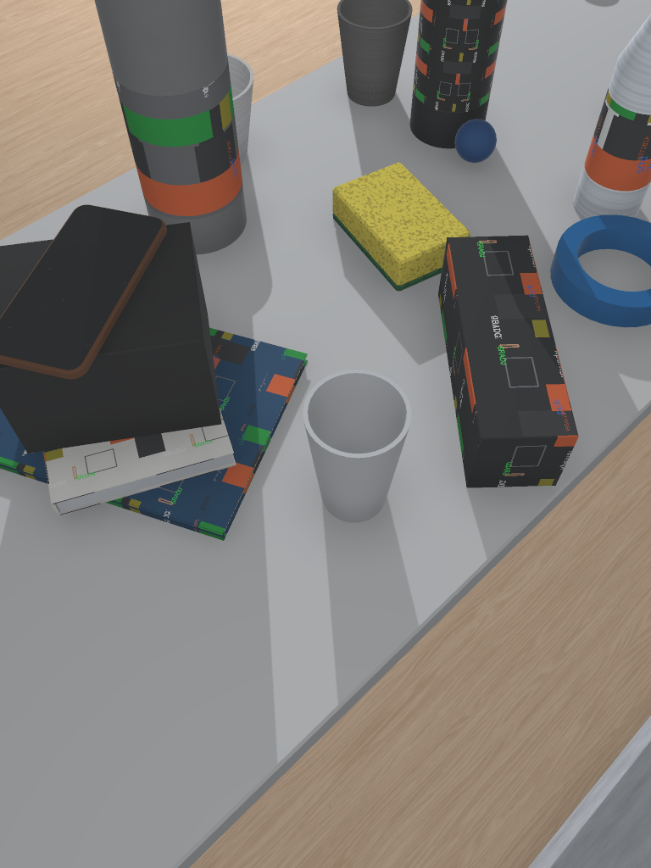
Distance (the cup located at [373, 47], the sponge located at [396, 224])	21.8 centimetres.
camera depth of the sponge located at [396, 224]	66.6 centimetres.
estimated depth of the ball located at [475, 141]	73.5 centimetres.
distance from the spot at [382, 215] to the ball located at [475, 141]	14.2 centimetres.
